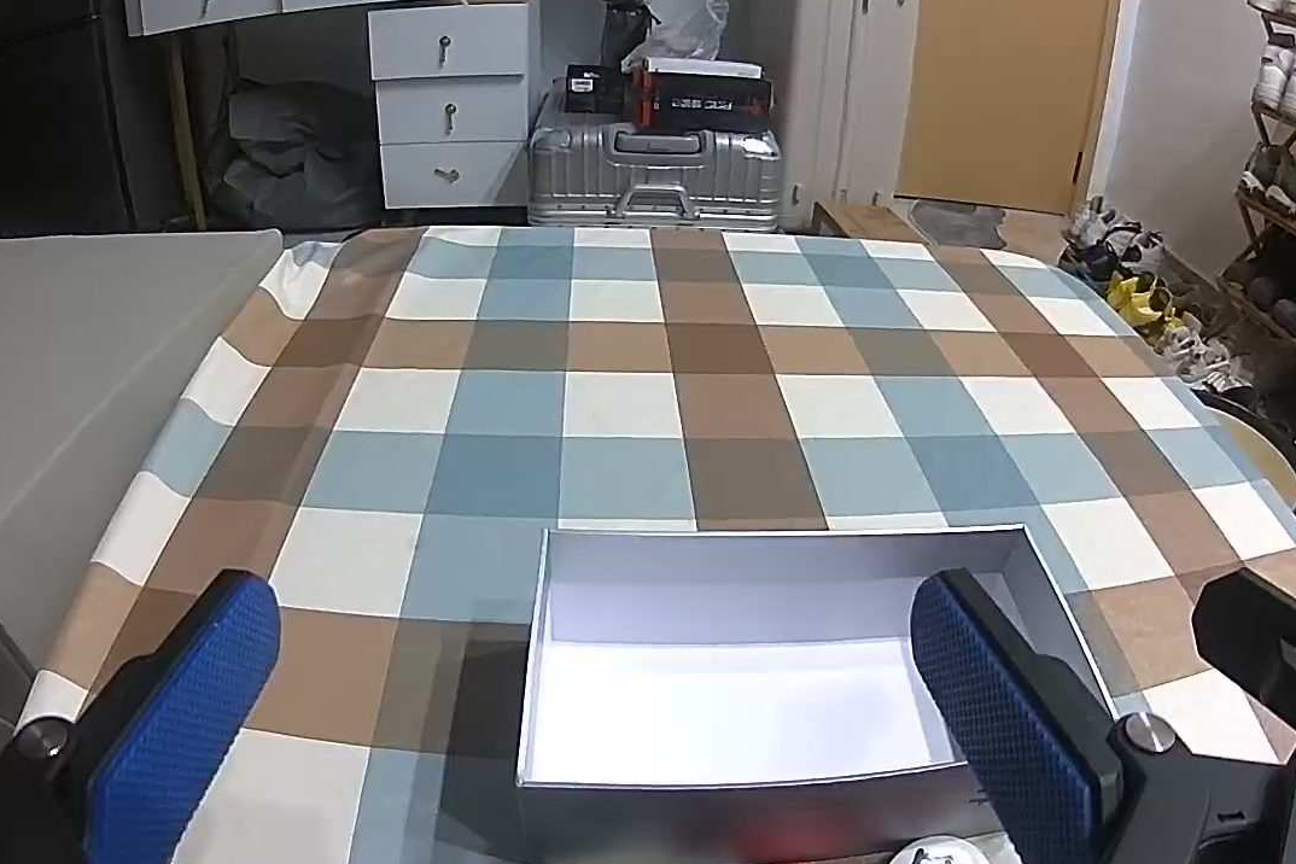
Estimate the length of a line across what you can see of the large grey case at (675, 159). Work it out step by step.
Real span ≈ 46.0 cm
Opposite edges: (529, 155), (781, 163)
Span in the image = √((781 - 529)² + (163 - 155)²) = 252 px
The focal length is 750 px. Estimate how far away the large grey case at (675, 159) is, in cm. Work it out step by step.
Distance from the camera = focal length · real span / span in the image = 750 · 46.0 / 252 = 136.9 cm
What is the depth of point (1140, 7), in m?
1.613
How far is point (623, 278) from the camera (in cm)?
54.9
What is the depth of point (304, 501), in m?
0.339
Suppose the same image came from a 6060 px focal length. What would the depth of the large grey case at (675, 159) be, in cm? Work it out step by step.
Distance from the camera = focal length · real span / span in the image = 6060 · 46.0 / 252 = 1106.2 cm
